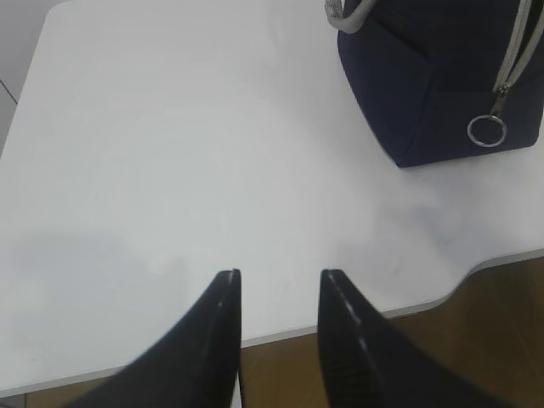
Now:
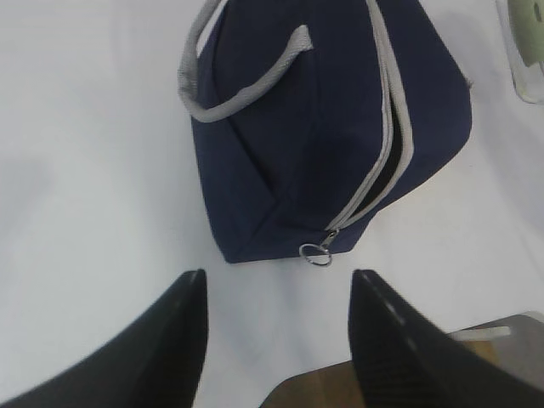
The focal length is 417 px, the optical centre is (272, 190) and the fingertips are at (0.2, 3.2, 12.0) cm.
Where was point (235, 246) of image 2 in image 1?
[404, 145]
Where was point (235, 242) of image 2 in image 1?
[402, 142]
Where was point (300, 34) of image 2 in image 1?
out of view
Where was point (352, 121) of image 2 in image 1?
out of view
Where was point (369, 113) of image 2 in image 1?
out of view
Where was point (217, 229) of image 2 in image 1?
[382, 137]
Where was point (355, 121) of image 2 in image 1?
out of view
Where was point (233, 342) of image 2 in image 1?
[419, 234]
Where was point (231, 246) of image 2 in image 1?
[399, 148]
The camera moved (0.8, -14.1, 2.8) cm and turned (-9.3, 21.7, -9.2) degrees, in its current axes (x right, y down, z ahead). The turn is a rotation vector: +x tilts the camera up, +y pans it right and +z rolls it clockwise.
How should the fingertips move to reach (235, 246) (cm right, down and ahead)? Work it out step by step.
Same point in image 1: (404, 145)
Lens distortion: small
Corrected for the turn = (404, 145) rotated by (9.3, -21.7, 9.2) degrees = (254, 87)
Parallax in y = 87 − 246 = -159 px
Pixels from centre = 87 − 190 = -103 px
Depth = (focal length × move down − pixels from centre × move ahead) ÷ parallax = (417 × (-14.1) − (-103) × 2.8) ÷ (-159) = (-5879.7 − (-288.4)) ÷ (-159) = -5591.3 ÷ (-159) = 35.2 cm
Right of the camera = (x − centre x) × depth ÷ focal length = (235 − 272) × 35.2 ÷ 417 = -3.1 cm
Down from the camera = (y − centre y) × depth ÷ focal length = (246 − 190) × 35.2 ÷ 417 = 4.7 cm
From the fingertips = (right, down, depth) − fingertips = (-3.1, 4.7, 35.2) − (0.2, 3.2, 12.0) = (-3.3, 1.5, 23.2) cm
Between the fingers? no
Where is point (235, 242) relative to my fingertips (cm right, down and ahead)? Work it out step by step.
Same point in image 1: (402, 142)
Lens distortion: small
Corrected for the turn = (402, 142) rotated by (9.3, -21.7, 9.2) degrees = (253, 84)
Parallax in y = 84 − 242 = -158 px
Pixels from centre = 84 − 190 = -106 px
Depth = (focal length × move down − pixels from centre × move ahead) ÷ parallax = (417 × (-14.1) − (-106) × 2.8) ÷ (-158) = (-5879.7 − (-296.8)) ÷ (-158) = -5582.9 ÷ (-158) = 35.3 cm
Right of the camera = (x − centre x) × depth ÷ focal length = (235 − 272) × 35.3 ÷ 417 = -3.1 cm
Down from the camera = (y − centre y) × depth ÷ focal length = (242 − 190) × 35.3 ÷ 417 = 4.4 cm
From the fingertips = (right, down, depth) − fingertips = (-3.1, 4.4, 35.3) − (0.2, 3.2, 12.0) = (-3.3, 1.2, 23.3) cm
Between the fingers? no
